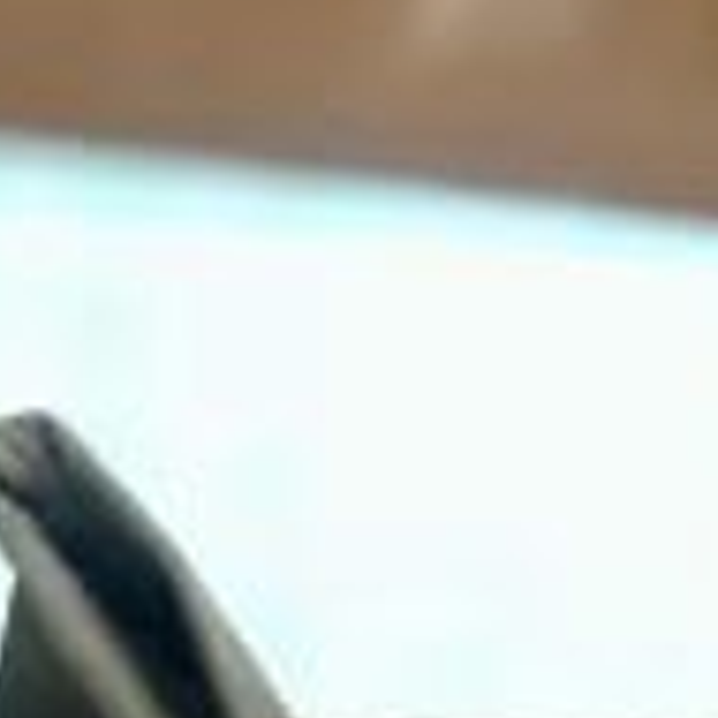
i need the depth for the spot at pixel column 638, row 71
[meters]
Roughly 0.883 m
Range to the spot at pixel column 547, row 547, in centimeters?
Roughly 76.1 cm
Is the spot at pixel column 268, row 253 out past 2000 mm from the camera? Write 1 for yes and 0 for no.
0
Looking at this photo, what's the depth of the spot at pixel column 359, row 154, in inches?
Roughly 34.6 in
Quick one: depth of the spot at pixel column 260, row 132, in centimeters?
Roughly 87.5 cm
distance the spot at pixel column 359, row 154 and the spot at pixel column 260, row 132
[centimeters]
Roughly 5.0 cm
